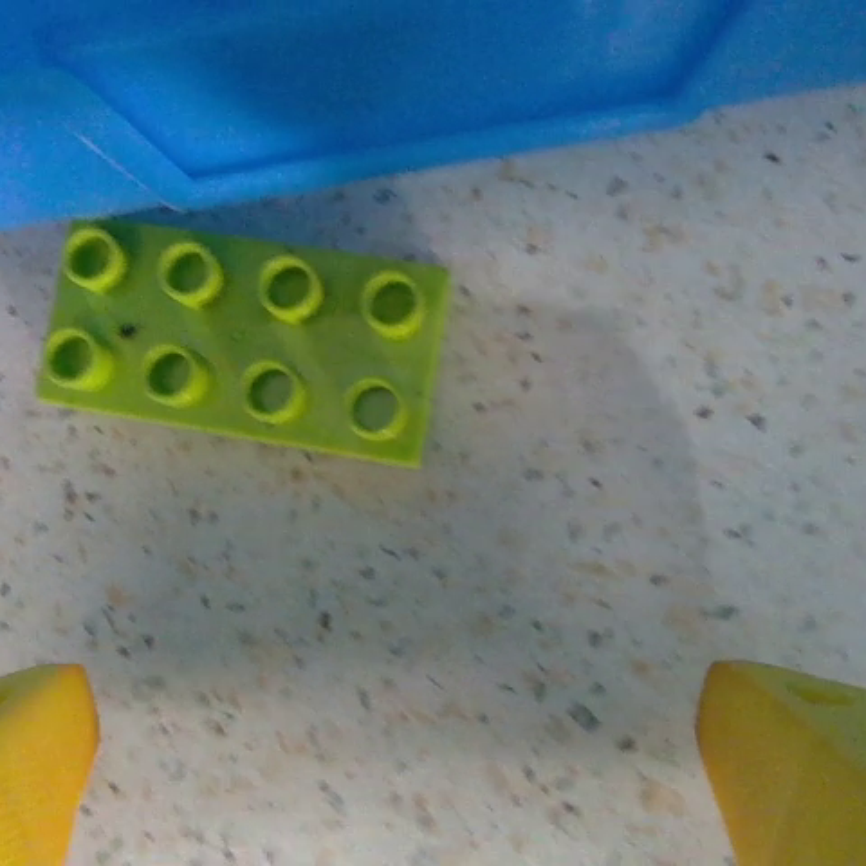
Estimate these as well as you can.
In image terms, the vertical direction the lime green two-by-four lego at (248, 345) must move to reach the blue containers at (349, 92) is up.
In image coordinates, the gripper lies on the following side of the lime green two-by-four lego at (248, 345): right.
